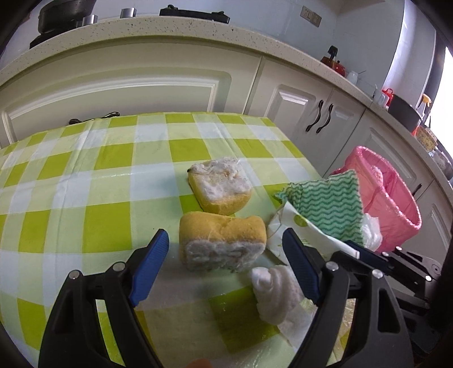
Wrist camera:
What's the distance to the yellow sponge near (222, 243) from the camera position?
11.8 cm.

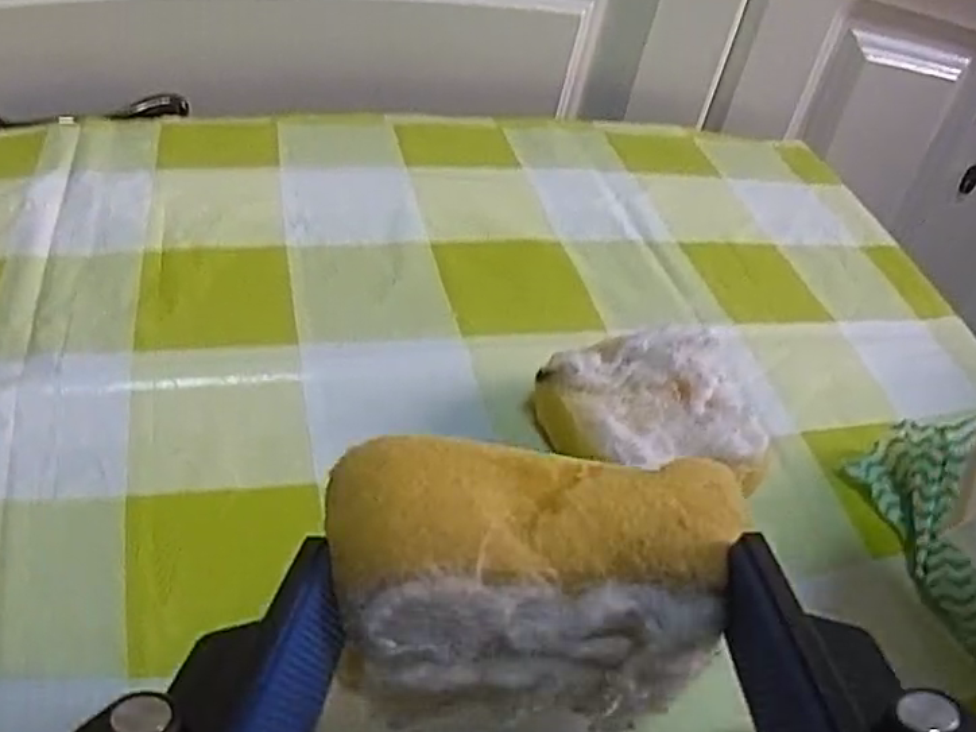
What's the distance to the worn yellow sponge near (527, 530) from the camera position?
11.5 cm.

